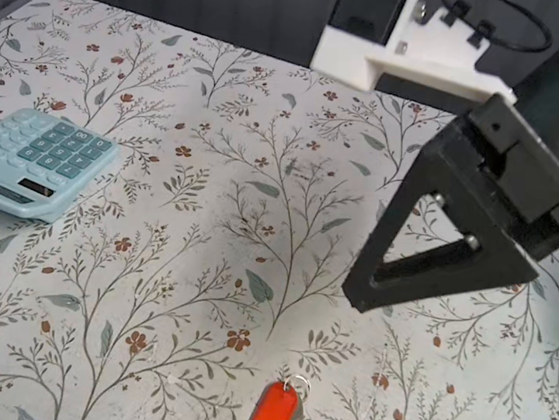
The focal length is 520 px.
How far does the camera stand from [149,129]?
53.7 cm

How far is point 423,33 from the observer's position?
248 millimetres

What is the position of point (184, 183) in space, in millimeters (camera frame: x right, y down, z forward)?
(-93, -22, 490)

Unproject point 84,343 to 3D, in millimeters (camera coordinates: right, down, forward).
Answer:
(-144, 91, 361)

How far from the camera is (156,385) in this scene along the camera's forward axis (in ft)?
1.150

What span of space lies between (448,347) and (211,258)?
19.4 centimetres

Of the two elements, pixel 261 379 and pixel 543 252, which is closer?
pixel 543 252

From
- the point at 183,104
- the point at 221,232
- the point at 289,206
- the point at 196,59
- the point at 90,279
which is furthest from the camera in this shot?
the point at 196,59

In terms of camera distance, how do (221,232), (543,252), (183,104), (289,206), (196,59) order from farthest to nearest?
(196,59), (183,104), (289,206), (221,232), (543,252)

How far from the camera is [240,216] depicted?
18.67 inches

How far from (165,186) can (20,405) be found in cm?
22.4

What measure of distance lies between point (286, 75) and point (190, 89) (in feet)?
0.397

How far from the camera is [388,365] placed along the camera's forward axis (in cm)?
39.6

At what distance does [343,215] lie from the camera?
19.49 inches

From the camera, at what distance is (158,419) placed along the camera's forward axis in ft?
1.100

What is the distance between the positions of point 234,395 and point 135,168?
23.6 cm

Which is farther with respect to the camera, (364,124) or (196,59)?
(196,59)

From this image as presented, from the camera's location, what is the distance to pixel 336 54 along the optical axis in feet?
0.838

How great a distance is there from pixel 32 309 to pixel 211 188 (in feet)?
0.630

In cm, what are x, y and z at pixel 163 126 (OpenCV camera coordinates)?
(-12.6, -8.2, 54.5)

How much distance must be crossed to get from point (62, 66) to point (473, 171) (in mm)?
509

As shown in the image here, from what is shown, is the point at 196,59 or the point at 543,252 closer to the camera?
the point at 543,252

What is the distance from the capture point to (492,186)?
0.781ft
